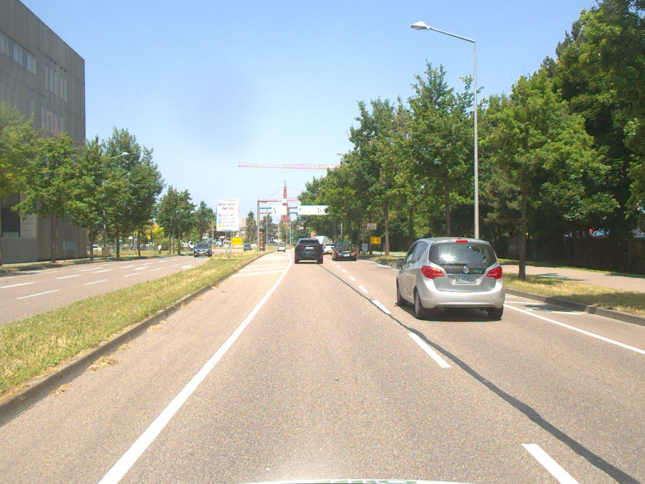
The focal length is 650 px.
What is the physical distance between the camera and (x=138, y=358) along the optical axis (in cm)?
855

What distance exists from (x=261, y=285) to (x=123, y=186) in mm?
44201

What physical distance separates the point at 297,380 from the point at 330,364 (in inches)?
40.9

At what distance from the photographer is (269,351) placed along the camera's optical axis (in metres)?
8.96

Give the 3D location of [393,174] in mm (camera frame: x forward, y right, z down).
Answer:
(41252, 4530, -4112)

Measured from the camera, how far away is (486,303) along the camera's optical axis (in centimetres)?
1189

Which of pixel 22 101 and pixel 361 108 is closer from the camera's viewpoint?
pixel 361 108

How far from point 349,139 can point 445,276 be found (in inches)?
1651

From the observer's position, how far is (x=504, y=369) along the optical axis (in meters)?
7.75

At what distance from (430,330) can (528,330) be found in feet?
5.58

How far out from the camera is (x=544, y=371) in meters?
7.71

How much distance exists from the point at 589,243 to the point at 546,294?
29.4 meters

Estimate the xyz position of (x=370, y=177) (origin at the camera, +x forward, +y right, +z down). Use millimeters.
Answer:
(50334, 3690, -4763)

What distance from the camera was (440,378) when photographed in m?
7.28

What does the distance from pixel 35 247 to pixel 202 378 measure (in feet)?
209

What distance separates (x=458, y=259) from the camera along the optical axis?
12.0 metres

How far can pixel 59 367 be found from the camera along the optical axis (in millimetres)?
6940

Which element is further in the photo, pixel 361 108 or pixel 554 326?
pixel 361 108

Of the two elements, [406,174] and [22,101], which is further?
[22,101]

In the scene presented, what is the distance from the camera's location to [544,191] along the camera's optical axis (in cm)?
3237

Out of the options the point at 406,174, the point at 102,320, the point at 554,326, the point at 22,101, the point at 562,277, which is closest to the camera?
the point at 102,320

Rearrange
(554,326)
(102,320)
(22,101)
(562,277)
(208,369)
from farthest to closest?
(22,101) → (562,277) → (554,326) → (102,320) → (208,369)

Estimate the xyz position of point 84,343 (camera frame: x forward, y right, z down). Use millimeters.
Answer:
(8324, -3020, 1227)
